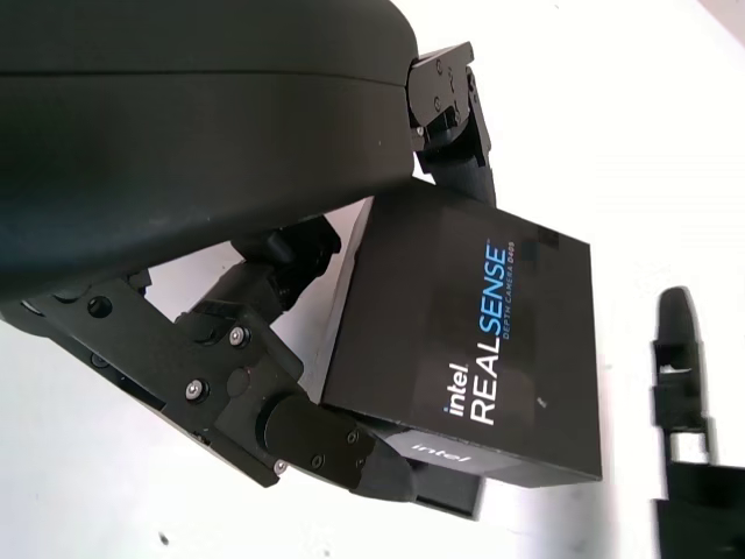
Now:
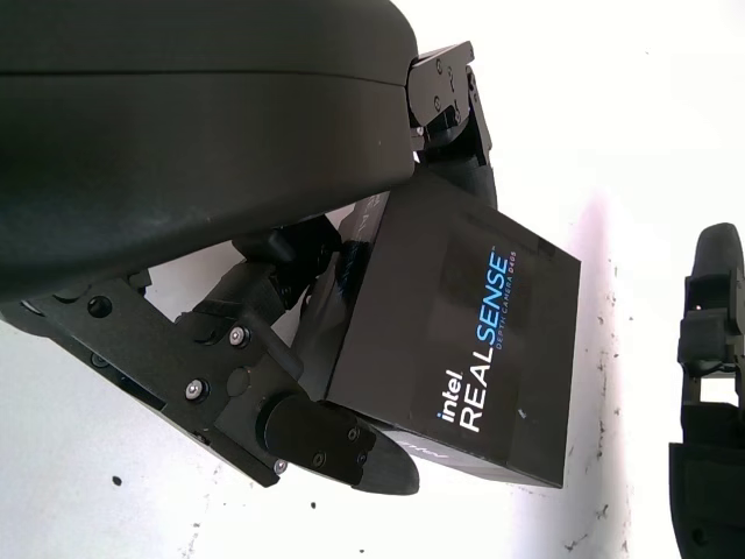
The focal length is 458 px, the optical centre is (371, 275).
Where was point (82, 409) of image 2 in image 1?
[139, 497]
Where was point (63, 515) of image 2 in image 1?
out of view
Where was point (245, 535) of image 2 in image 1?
out of view
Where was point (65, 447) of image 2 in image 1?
[126, 532]
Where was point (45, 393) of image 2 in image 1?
[109, 485]
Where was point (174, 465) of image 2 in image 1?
[215, 542]
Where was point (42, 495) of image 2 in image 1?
out of view
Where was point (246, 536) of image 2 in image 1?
out of view
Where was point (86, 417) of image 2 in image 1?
[143, 504]
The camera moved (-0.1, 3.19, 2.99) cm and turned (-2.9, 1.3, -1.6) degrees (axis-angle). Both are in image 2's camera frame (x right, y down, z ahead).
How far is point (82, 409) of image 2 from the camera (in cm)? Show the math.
In image 1: (139, 497)
Lens distortion: small
Without the rotation = (139, 497) rotated by (2.9, -1.3, 1.6) degrees = (125, 465)
Disparity in y = 465 - 409 = 56 px
Pixels from centre = 465 - 275 = 190 px
Depth = (focal length × move down - pixels from centre × move ahead) / disparity = (458 × 3.19 - 190 × 2.99) / 56 = (1461.02 - 568.1) / 56 = 892.92 / 56 = 15.9 cm
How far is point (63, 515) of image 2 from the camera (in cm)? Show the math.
In image 1: out of view, so can't triangulate
Depth ≈ 14.7 cm
